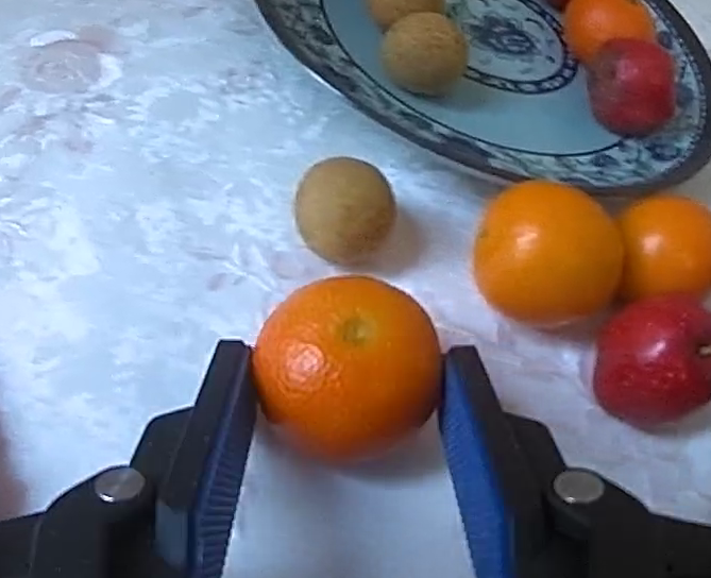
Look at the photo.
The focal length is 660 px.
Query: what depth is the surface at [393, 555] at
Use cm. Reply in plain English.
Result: Looking through the camera, the surface at [393, 555] is about 12.1 cm away.
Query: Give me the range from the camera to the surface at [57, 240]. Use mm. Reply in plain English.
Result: The range from the camera to the surface at [57, 240] is 140 mm.
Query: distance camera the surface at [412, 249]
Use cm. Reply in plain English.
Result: The camera sees the surface at [412, 249] at a depth of 16.1 cm.
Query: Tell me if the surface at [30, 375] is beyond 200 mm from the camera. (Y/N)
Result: N
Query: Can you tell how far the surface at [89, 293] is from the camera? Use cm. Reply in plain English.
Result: The surface at [89, 293] lies at roughly 13.5 cm from the camera.
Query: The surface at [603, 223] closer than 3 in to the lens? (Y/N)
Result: N
